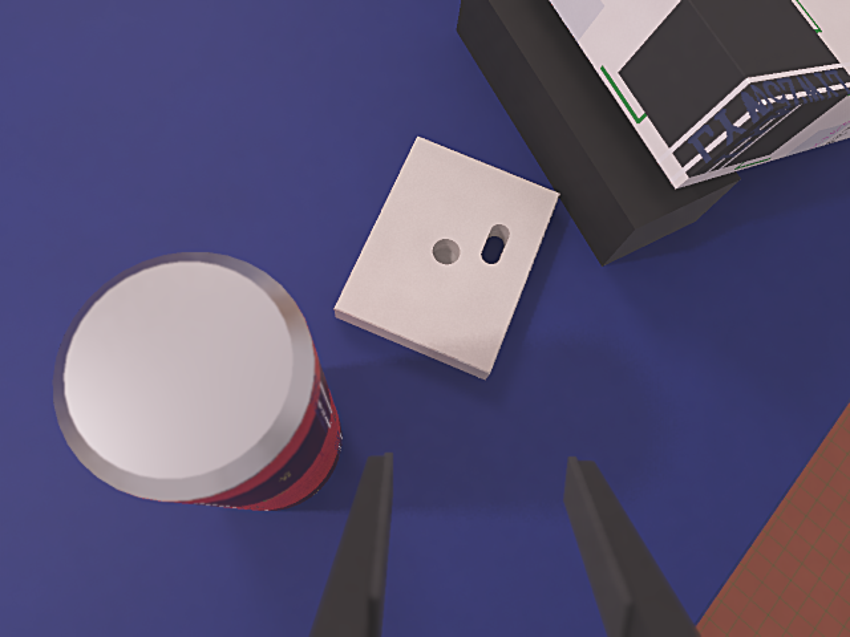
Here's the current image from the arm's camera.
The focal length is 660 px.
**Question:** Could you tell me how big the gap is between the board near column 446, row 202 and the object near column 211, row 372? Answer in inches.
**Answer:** 1

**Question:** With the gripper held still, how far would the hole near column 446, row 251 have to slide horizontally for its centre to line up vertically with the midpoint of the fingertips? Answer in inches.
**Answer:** 4

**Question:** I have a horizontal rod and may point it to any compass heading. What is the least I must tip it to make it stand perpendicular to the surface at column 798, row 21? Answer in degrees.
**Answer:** 68

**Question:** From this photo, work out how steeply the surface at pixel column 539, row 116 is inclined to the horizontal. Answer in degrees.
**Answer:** 90

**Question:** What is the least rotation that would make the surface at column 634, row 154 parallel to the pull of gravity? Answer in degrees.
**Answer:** 90

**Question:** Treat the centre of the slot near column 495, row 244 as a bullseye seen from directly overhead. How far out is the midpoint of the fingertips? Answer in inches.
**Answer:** 4

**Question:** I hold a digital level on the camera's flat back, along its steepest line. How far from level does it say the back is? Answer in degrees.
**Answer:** 18

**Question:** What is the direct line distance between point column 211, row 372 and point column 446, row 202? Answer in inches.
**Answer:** 7

